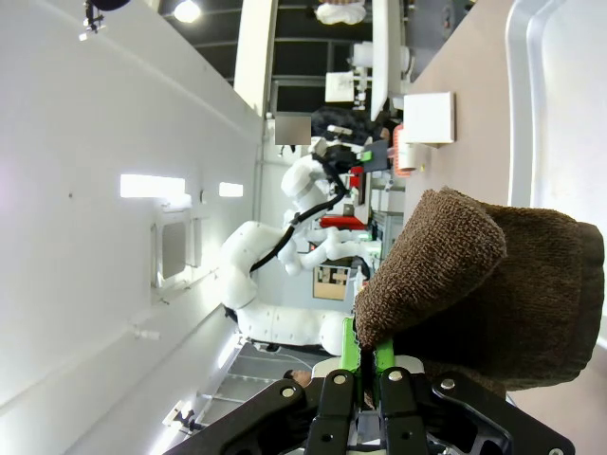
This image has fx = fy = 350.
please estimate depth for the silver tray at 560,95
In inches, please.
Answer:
I'd say 10.6 inches.
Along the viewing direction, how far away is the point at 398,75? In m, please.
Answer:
1.722 metres.
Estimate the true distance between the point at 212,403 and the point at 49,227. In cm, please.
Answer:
Around 314.3 centimetres, point to point.
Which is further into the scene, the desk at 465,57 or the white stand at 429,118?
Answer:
The white stand is deeper.
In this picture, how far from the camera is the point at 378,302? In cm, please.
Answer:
Maybe 11.4 centimetres.
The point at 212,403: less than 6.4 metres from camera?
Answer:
Yep.
